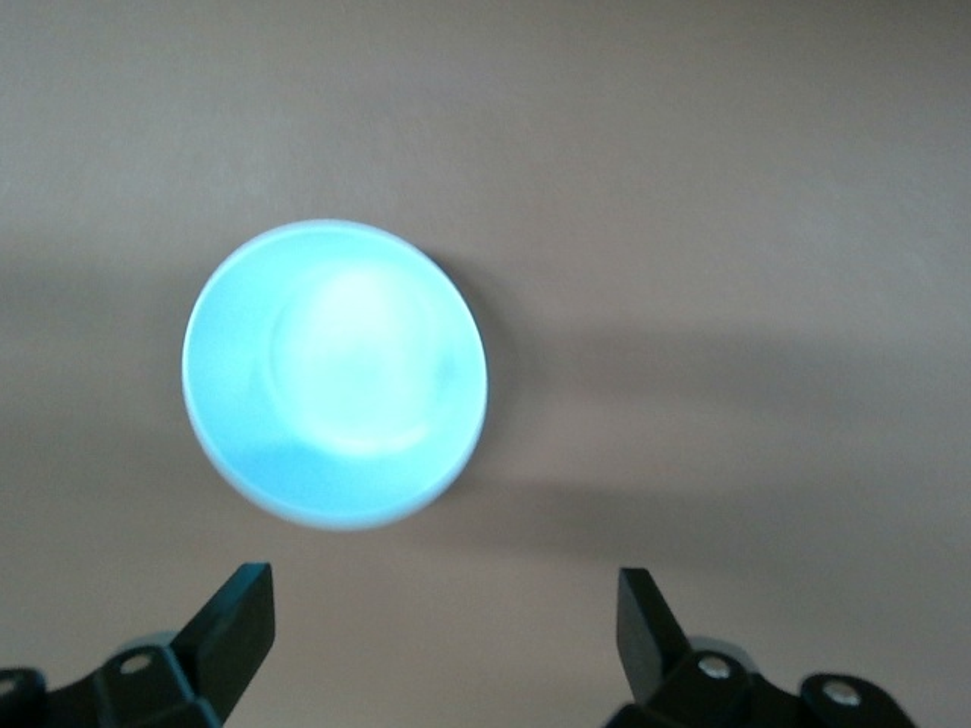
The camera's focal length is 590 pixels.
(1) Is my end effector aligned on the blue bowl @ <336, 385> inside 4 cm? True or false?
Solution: false
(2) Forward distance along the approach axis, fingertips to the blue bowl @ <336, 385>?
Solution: 11.1 cm
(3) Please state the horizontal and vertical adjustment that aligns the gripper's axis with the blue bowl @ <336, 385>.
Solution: left: 5.8 cm and up: 3.8 cm
